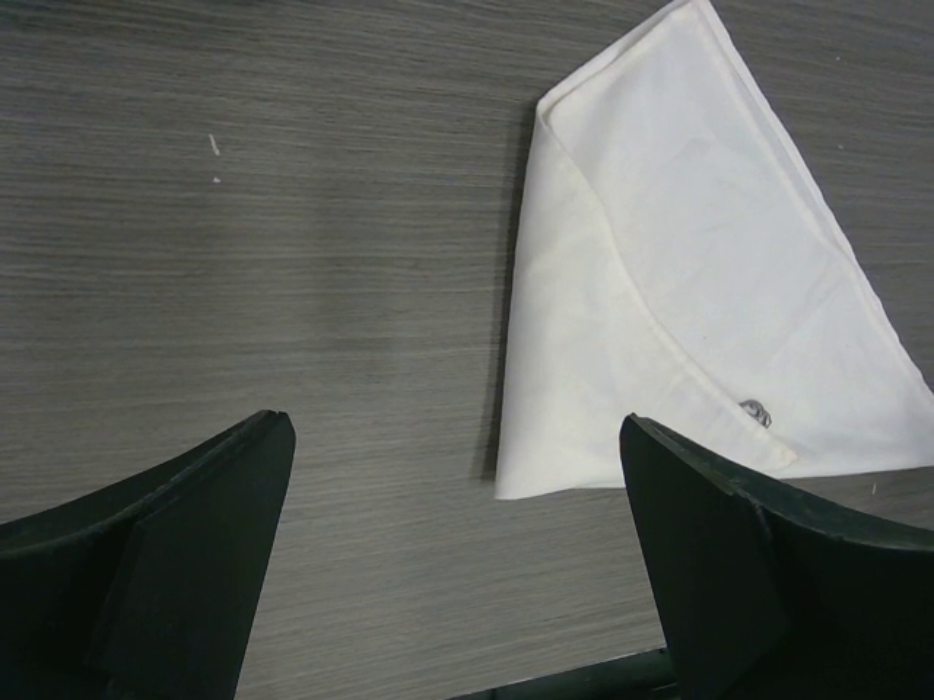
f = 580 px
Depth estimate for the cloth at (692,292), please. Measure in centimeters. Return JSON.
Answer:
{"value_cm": 39.5}
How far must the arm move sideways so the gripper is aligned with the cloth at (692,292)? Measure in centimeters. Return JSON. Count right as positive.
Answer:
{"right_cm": 16.0}
